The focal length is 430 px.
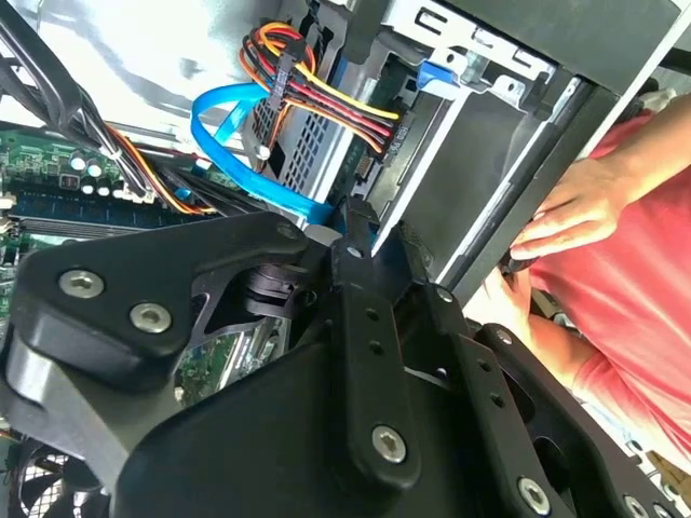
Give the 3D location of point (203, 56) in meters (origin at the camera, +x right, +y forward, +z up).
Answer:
(-0.090, 0.273, 0.129)

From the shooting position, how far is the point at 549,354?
2.259 feet

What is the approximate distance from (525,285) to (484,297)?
0.06m

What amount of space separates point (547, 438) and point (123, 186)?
28.4 cm

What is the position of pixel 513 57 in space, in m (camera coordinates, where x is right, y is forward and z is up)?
(0.063, 0.158, 0.074)

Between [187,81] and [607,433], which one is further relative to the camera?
[187,81]

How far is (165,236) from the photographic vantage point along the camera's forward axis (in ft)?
0.29

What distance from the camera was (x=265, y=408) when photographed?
0.07 m

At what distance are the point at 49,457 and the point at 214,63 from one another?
325mm

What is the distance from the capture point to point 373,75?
168mm

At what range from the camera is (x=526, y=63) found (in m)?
0.16

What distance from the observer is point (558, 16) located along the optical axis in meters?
0.15

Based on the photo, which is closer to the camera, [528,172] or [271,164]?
[528,172]

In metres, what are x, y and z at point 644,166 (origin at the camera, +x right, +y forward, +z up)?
(0.340, 0.479, 0.102)

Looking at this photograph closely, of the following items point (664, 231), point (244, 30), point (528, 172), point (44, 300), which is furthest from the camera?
point (664, 231)

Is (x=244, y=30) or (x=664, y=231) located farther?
(x=664, y=231)

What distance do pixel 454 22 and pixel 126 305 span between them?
0.13 meters

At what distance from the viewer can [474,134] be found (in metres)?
0.24

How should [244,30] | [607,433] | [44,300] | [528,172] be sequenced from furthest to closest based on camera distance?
[244,30] > [528,172] > [607,433] > [44,300]

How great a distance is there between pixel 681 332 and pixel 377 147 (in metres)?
0.61

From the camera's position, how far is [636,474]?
84 mm

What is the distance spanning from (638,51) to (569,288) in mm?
632

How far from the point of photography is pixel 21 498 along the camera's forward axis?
0.30 m
